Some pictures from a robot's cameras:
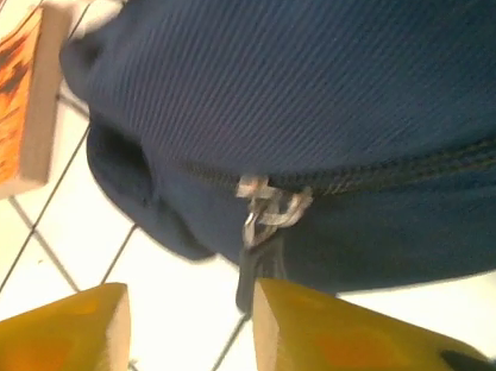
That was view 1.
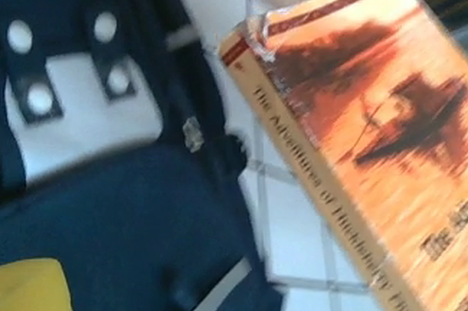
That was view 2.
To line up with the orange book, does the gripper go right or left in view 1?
left
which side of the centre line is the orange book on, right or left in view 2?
right
